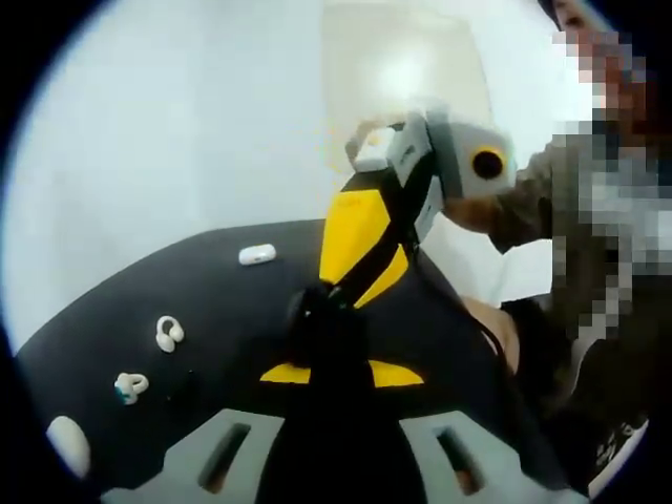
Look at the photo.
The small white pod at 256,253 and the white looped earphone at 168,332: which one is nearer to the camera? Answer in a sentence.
Looking at the small white pod at 256,253 and the white looped earphone at 168,332, the camera sits closer to the white looped earphone.
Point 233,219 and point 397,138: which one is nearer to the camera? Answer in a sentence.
Looking at point 233,219 and point 397,138, the camera sits closer to point 397,138.
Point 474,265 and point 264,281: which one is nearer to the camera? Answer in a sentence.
Looking at point 474,265 and point 264,281, the camera sits closer to point 264,281.
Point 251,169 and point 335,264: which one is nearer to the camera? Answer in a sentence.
Looking at point 251,169 and point 335,264, the camera sits closer to point 335,264.
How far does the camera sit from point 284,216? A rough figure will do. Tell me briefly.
In camera coordinates, point 284,216 has a depth of 699 mm.
